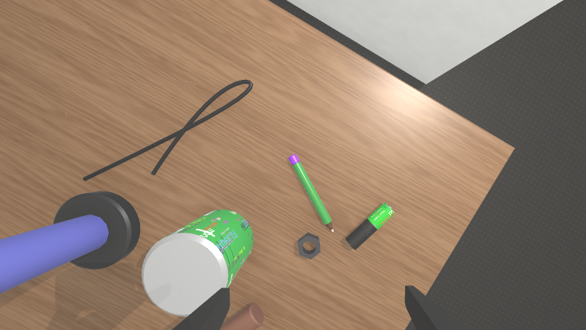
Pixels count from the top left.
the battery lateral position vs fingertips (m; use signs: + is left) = -0.062
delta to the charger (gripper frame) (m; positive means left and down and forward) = [0.090, 0.158, 0.213]
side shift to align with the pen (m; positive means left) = 0.007
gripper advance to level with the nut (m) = 0.237
